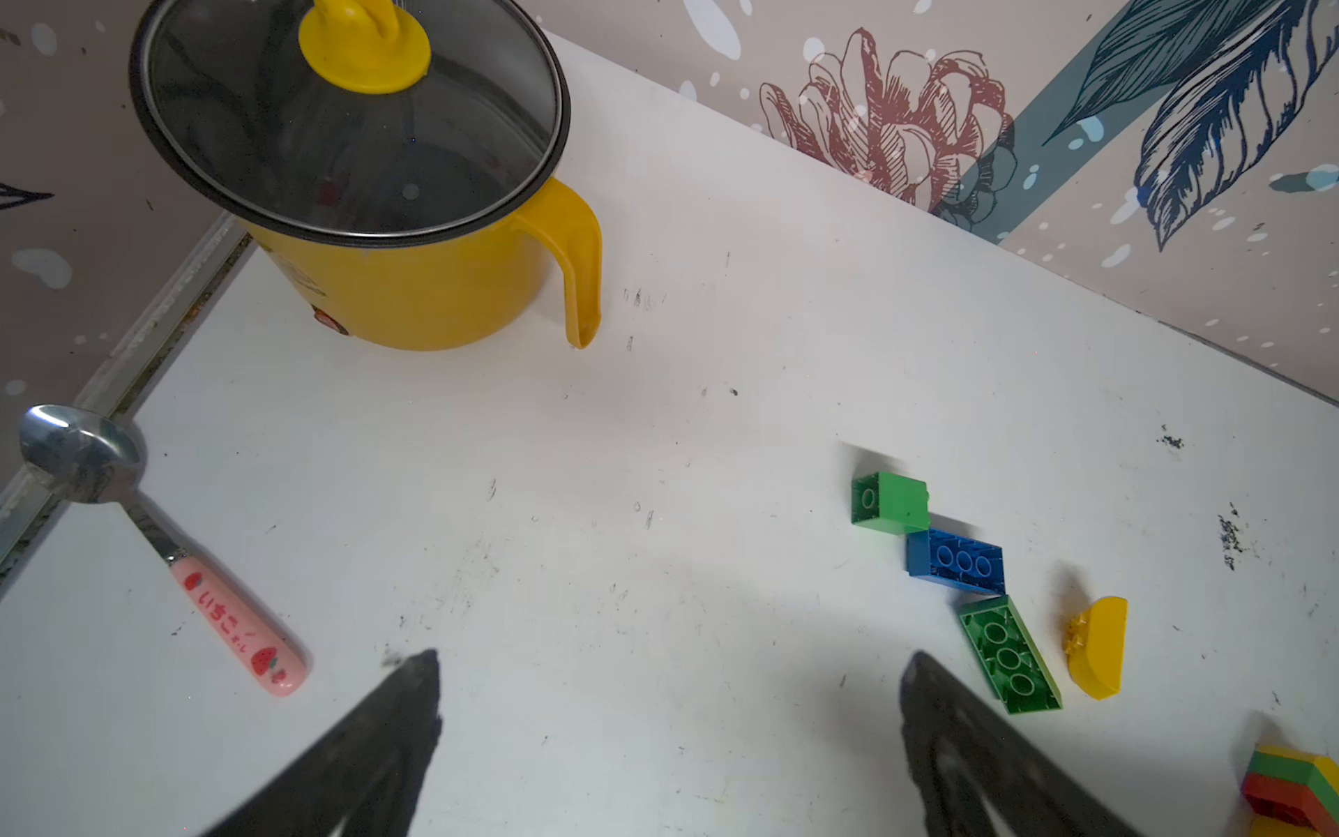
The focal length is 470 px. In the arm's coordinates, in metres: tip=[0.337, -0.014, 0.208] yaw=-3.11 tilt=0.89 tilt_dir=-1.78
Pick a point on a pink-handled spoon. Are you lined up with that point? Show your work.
Pink-handled spoon: at (233, 629)
Where the gripper would land if it went straight down: (570, 635)
Gap right in the picture ~ -0.160 m
Gap up in the picture ~ 0.005 m
Picture right, in the arm's axes = (cos(yaw), sin(yaw)) = (cos(-3.11), sin(-3.11)) = (-1.000, -0.032)
Picture up, in the arm's axes = (-sin(yaw), cos(yaw)) = (0.032, -1.000)
Move = gap right * picture right + gap up * picture up = -0.160 * (-1.000, -0.032) + 0.005 * (0.032, -1.000) = (0.160, 0.000) m
Goal = tip + move = (0.337, -0.014) + (0.160, 0.000) = (0.497, -0.014) m
Distance to move = sqrt(0.160**2 + 0.000**2) = 0.160 m
Lined up (within 0.02 m)? 0.160 >= 0.02, so no
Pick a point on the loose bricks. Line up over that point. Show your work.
Loose bricks: at (957, 562)
Where the gripper would land if it went straight down: (570, 635)
Gap right in the picture ~ 0.261 m
Gap up in the picture ~ 0.042 m
Picture right, in the arm's axes = (cos(yaw), sin(yaw)) = (cos(-3.11), sin(-3.11)) = (-1.000, -0.032)
Picture up, in the arm's axes = (-sin(yaw), cos(yaw)) = (0.032, -1.000)
Move = gap right * picture right + gap up * picture up = 0.261 * (-1.000, -0.032) + 0.042 * (0.032, -1.000) = (-0.260, -0.050) m
Goal = tip + move = (0.337, -0.014) + (-0.260, -0.050) = (0.077, -0.064) m
Distance to move = sqrt((-0.260)**2 + (-0.050)**2) = 0.265 m
Lined up before moving (within 0.02 m)? 0.265 >= 0.02, so no
